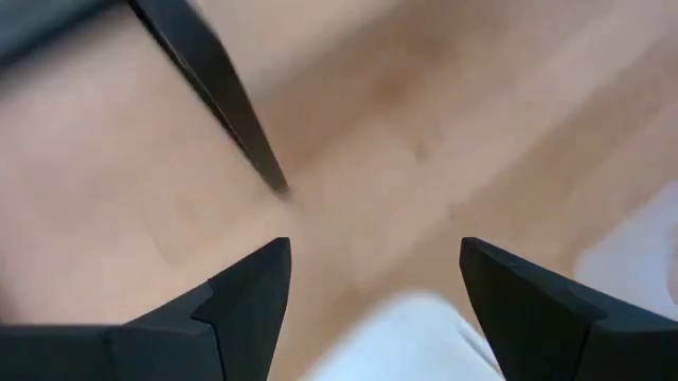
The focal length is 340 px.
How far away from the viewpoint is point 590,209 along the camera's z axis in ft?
0.898

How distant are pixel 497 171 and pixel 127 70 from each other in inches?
12.11

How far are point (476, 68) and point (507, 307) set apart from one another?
0.864 feet

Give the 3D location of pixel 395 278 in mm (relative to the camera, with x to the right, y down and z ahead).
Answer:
(40, 63, 255)

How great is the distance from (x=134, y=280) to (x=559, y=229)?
1.064ft

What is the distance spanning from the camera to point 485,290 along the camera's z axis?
0.087 metres

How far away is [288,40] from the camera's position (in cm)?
28.5

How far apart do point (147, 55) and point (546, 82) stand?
33.4 centimetres

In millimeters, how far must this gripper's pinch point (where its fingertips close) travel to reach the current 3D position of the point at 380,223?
154

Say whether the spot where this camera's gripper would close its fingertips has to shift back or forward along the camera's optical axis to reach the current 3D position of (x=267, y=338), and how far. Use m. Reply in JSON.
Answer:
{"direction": "back", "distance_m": 0.025}

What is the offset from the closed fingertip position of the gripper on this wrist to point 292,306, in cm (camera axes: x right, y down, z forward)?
(-4.5, 6.2, 13.7)

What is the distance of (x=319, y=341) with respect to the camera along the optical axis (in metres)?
0.244

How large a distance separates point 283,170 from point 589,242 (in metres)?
0.247

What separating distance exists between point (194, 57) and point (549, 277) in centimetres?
29.2

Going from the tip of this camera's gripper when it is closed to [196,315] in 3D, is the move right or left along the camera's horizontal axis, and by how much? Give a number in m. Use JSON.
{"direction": "left", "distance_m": 0.036}

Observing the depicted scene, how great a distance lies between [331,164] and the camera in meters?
0.268

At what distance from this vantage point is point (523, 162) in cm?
27.8

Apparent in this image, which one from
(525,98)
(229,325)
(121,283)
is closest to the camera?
(229,325)

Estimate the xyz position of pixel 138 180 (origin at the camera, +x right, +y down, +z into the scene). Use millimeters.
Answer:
(-153, -10, 257)

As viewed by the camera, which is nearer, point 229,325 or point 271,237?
point 229,325

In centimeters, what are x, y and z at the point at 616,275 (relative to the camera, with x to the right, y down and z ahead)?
(21.4, 6.4, 26.4)

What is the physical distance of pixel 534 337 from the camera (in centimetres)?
6.8

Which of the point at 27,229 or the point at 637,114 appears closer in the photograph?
the point at 27,229

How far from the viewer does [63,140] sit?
25.9 cm

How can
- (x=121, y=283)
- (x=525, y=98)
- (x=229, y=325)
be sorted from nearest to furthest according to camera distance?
1. (x=229, y=325)
2. (x=121, y=283)
3. (x=525, y=98)

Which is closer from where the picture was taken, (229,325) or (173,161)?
(229,325)

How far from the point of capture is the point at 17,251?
24.2 centimetres
